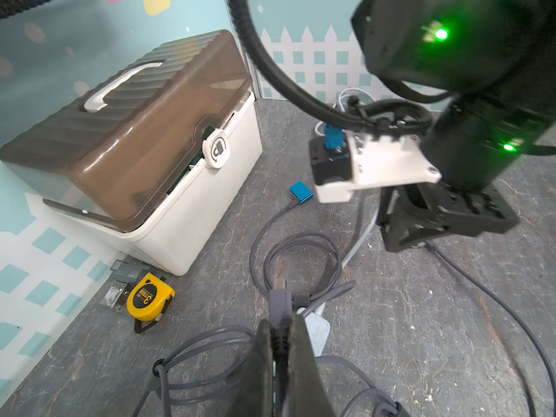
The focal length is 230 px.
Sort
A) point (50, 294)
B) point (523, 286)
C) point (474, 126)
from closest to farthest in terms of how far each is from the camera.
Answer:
point (474, 126)
point (523, 286)
point (50, 294)

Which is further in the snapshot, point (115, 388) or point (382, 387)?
point (115, 388)

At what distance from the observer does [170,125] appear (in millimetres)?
295

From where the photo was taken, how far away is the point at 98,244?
42.5cm

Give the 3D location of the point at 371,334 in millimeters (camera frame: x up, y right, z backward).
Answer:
(-148, 117, -296)

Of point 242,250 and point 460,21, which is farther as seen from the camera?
point 242,250

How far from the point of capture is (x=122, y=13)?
381 mm

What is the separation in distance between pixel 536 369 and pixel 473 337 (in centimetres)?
5.5

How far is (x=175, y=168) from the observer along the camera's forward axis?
12.12 inches

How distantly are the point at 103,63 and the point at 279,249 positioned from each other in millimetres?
402

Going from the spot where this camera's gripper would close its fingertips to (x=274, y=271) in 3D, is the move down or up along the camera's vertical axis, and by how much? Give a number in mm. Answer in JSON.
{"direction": "down", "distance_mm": 44}

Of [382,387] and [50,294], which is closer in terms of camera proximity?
[382,387]

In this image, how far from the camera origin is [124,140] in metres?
0.250

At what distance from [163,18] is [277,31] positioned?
28.6 cm

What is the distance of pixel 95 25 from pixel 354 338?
1.855 ft

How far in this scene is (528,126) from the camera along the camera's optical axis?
0.130 metres

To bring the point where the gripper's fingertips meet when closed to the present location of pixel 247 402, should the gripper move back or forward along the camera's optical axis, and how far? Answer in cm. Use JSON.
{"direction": "back", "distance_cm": 3.7}

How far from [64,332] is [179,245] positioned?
22.4 centimetres

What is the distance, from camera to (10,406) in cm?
31.5

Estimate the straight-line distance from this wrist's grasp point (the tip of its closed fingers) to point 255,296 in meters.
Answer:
0.263

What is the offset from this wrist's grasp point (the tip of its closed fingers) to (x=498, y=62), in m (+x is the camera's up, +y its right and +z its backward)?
(0.108, 0.096, -0.003)

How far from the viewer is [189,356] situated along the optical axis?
11.73 inches

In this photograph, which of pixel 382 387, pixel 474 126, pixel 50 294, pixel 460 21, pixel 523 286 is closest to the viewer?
pixel 460 21

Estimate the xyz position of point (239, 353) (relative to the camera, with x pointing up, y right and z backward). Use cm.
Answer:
(-17.6, -4.9, -30.6)

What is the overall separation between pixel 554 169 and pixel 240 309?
56.5 cm

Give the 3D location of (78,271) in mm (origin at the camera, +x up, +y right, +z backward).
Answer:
(-101, -342, -404)

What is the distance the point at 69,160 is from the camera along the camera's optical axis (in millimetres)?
231
